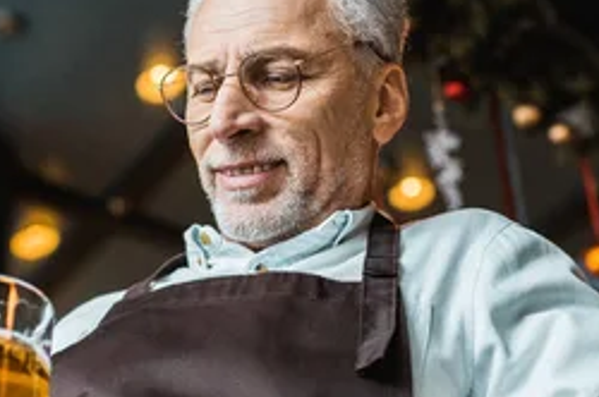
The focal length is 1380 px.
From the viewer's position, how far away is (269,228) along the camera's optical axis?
1.40m

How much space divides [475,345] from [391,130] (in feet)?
1.40

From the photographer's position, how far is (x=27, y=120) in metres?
4.77

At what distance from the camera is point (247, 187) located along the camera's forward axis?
1.40 meters

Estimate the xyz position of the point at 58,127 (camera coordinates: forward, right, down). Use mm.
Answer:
(4777, -835, -245)

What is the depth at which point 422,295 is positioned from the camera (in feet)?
4.02

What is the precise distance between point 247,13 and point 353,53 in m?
0.12

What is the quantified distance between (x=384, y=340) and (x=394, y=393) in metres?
0.05

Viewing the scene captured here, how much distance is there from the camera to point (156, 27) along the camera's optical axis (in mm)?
4369

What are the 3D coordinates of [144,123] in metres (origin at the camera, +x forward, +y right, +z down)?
(4.72, -0.53, -0.26)

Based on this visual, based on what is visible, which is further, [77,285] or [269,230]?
[77,285]

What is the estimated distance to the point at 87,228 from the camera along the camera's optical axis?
16.7ft

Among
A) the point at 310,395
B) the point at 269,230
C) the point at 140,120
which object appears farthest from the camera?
the point at 140,120

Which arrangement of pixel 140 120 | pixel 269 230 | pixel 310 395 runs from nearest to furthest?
1. pixel 310 395
2. pixel 269 230
3. pixel 140 120

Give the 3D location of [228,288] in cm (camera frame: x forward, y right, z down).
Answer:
(124, -6, 8)

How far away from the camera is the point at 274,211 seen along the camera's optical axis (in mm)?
1397

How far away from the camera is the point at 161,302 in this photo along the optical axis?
126 cm

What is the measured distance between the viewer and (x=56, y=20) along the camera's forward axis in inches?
171

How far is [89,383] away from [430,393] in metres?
0.30

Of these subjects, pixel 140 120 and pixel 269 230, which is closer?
pixel 269 230

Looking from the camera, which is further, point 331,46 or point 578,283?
point 331,46

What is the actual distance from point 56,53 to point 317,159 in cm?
319
